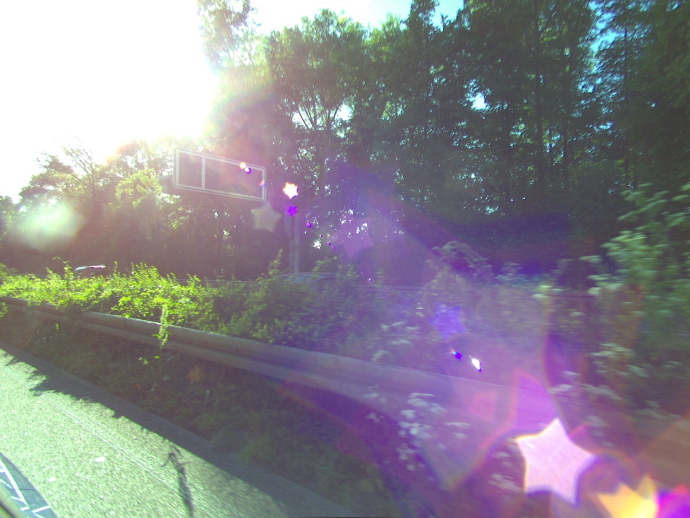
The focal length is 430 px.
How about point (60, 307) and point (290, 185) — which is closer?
point (60, 307)

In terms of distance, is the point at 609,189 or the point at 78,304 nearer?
the point at 78,304

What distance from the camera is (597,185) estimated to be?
16599mm

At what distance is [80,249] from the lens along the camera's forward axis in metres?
53.7

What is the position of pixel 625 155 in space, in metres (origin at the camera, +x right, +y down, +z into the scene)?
(17.33, -6.20, 26.38)

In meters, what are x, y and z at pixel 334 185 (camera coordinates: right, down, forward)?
(-0.58, -3.93, 23.62)

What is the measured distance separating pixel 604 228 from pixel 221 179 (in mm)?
17787

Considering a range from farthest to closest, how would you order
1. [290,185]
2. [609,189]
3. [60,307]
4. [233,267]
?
[233,267] > [290,185] > [609,189] > [60,307]

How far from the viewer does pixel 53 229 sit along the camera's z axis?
6029cm

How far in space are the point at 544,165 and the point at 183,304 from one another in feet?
74.8

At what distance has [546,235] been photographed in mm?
17573

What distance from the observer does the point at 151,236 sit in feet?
140

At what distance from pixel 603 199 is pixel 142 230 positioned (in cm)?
3941

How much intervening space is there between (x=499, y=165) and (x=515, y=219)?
530cm

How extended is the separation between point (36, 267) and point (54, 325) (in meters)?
70.8

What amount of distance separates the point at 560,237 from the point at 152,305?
16.2m

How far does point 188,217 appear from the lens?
40620 millimetres

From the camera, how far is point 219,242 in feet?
138

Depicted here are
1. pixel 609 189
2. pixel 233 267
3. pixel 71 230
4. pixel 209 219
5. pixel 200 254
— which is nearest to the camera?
pixel 609 189

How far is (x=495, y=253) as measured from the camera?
18.7 m

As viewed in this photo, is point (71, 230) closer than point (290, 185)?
No

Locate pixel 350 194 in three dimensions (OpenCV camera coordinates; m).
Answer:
(0.31, -3.29, 22.84)

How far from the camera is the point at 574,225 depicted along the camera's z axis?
17443 mm
